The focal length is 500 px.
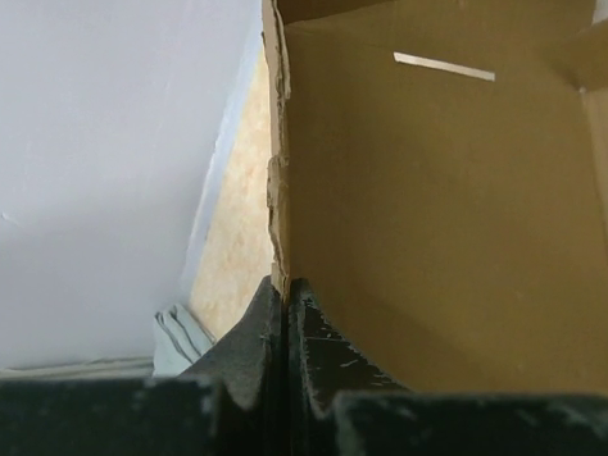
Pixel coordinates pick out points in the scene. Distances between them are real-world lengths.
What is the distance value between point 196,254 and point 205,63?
27.2 cm

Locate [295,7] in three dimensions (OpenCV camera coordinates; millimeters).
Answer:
(-4, -94, 212)

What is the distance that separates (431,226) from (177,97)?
18.96 inches

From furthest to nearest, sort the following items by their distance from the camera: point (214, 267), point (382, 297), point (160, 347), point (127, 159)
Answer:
1. point (160, 347)
2. point (214, 267)
3. point (127, 159)
4. point (382, 297)

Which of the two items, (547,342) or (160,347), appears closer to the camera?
(547,342)

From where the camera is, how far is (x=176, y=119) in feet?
2.097

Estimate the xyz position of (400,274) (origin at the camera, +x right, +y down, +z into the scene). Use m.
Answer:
(0.041, 0.020, 0.216)

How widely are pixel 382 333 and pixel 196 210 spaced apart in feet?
1.821

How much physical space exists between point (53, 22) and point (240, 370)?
1.829 feet

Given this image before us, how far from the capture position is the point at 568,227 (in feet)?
0.836

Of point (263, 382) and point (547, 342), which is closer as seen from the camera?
point (263, 382)

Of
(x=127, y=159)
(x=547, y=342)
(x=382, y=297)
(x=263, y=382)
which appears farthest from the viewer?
(x=127, y=159)

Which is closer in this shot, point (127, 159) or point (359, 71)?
point (359, 71)

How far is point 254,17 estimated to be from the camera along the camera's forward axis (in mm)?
614

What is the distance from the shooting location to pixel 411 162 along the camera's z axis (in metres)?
0.229

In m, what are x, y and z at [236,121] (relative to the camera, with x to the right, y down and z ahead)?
(-0.087, -0.138, 0.646)

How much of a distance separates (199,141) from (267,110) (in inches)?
5.26

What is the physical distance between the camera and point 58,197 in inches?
24.18

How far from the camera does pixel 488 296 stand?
23.1cm

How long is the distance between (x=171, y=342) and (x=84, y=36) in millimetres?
411

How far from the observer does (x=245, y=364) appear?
0.085 meters

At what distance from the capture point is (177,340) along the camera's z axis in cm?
69.3

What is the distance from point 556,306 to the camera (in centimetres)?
24.3
